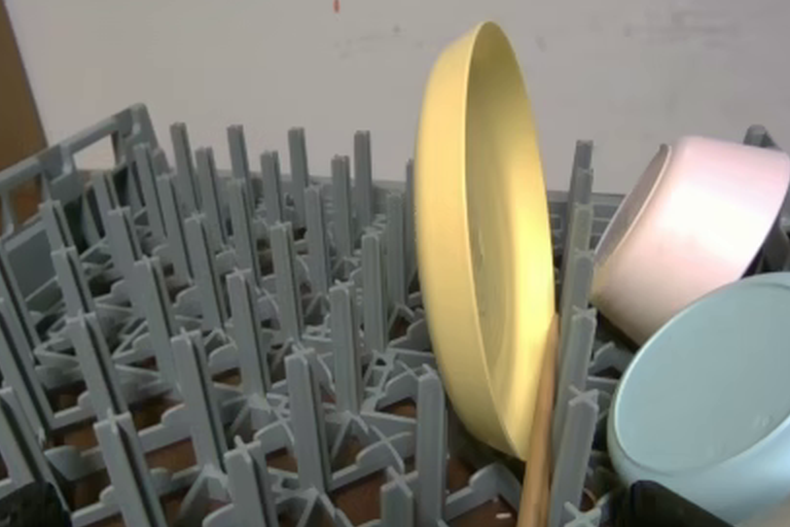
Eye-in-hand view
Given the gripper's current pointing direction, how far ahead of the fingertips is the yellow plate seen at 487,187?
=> Looks like 9.7 in.
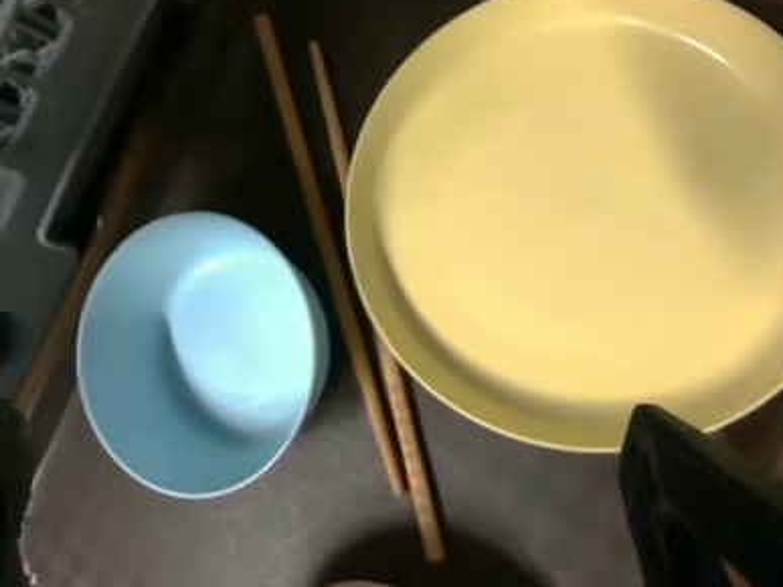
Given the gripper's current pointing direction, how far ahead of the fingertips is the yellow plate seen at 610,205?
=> Looks like 7.0 in.
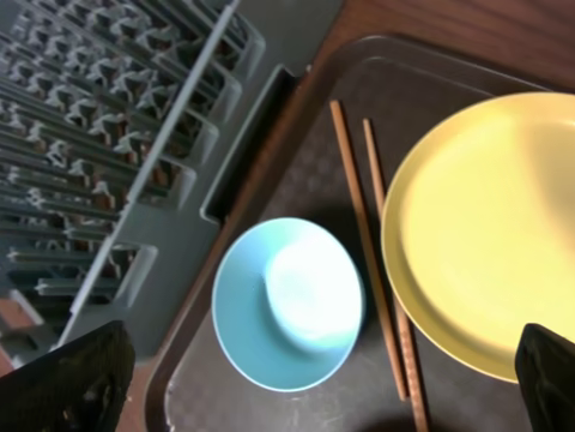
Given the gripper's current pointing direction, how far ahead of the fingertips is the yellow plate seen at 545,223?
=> Looks like 6.5 in.
